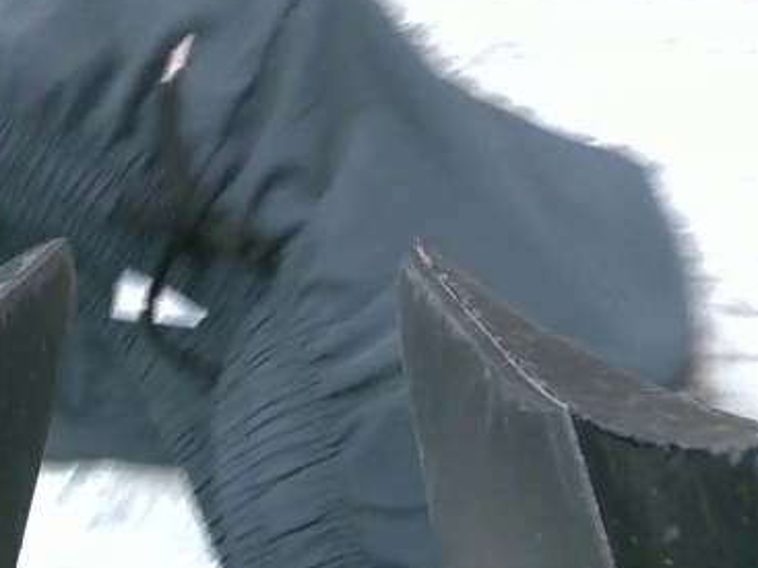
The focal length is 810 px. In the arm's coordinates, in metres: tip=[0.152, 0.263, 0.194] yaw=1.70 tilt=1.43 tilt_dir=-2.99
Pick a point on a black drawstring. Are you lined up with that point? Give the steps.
Black drawstring: at (199, 232)
Going straight down, the gripper lands at: (315, 414)
Gap right in the image ≈ -0.046 m
Gap up in the image ≈ 0.078 m
Image right, in the arm's axes = (cos(yaw), sin(yaw)) = (cos(1.70), sin(1.70)) = (-0.129, 0.992)
Image up, in the arm's axes = (-sin(yaw), cos(yaw)) = (-0.992, -0.129)
Move = gap right * image right + gap up * image up = -0.046 * (-0.129, 0.992) + 0.078 * (-0.992, -0.129) = (-0.071, -0.056) m
New position = tip + move = (0.152, 0.263) + (-0.071, -0.056) = (0.081, 0.207) m
Distance to move = sqrt((-0.071)^2 + (-0.056)^2) = 0.090 m
Lined up (within 0.02 m)? 0.090 >= 0.02, so no
